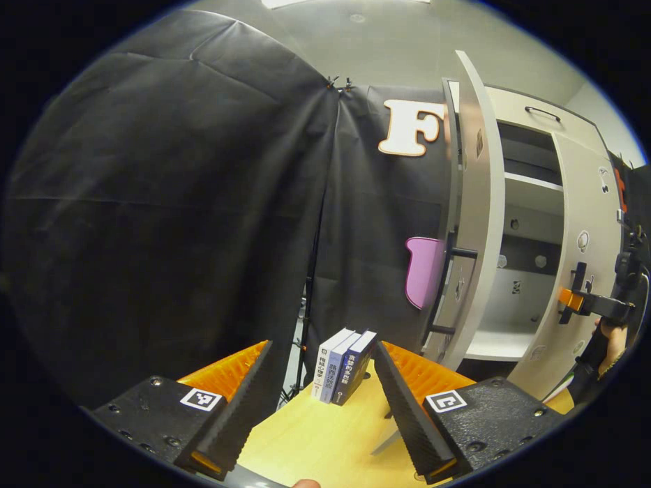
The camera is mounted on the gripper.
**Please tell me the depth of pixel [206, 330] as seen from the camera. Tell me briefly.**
Pixel [206, 330] appears at a camera distance of 48 cm.

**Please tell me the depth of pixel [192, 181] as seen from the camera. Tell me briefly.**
Pixel [192, 181] appears at a camera distance of 39 cm.

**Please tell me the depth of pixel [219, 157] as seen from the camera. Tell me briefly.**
Pixel [219, 157] appears at a camera distance of 43 cm.

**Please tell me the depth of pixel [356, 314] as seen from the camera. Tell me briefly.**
Pixel [356, 314] appears at a camera distance of 85 cm.

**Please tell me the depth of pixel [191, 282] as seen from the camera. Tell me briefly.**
Pixel [191, 282] appears at a camera distance of 43 cm.

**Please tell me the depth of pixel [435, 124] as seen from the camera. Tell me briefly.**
Pixel [435, 124] appears at a camera distance of 64 cm.

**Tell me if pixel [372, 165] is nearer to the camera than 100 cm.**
yes

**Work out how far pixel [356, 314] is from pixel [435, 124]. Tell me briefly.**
The straight-line distance between pixel [356, 314] and pixel [435, 124] is 90 cm.

